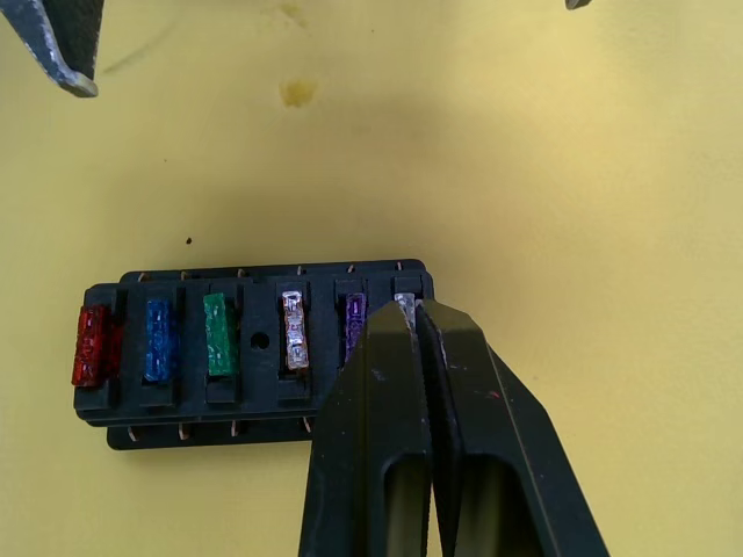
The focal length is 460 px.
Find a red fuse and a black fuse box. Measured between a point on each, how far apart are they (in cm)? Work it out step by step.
Red fuse: pixel (91, 366), depth ≈ 11.8 cm
Black fuse box: pixel (267, 403), depth ≈ 12.0 cm
Offset across the image ≈ 4.7 cm
Depth offset = 12.0 - 11.8 = 0.2 cm
Straight-line distance = √(offset across the image² + depth offset²) = √(4.7² + 0.2²) = 4.7 cm
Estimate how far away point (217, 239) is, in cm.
15.1
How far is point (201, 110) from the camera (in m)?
0.162
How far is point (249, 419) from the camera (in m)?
0.122
